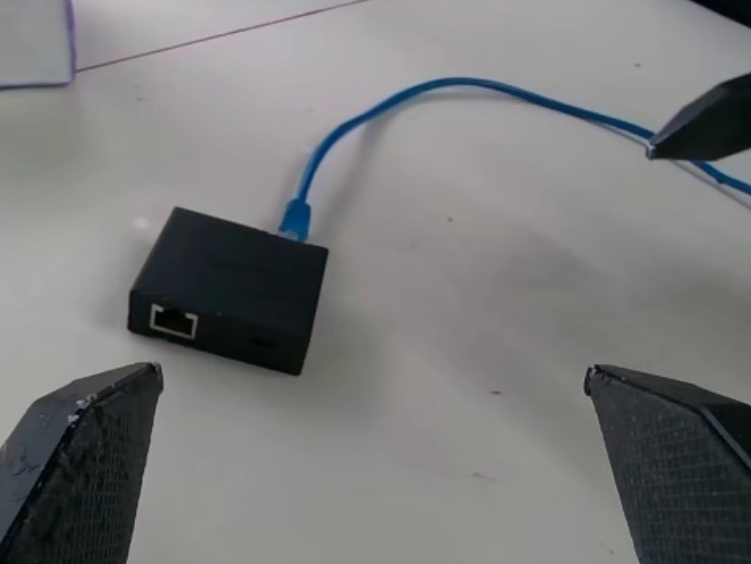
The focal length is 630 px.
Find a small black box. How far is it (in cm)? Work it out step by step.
Pixel: (225, 289)
Edges: (143, 266), (315, 312)
Span in pixels = sqrt((315 - 143)**2 + (312 - 266)**2) = 178 px
Real span ~ 5.3 cm
Distance = focal length * real span / span in pixels = 630 * 5.3 / 178 = 18.8 cm
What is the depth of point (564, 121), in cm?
35.5
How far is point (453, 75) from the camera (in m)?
0.363
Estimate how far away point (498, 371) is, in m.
0.211
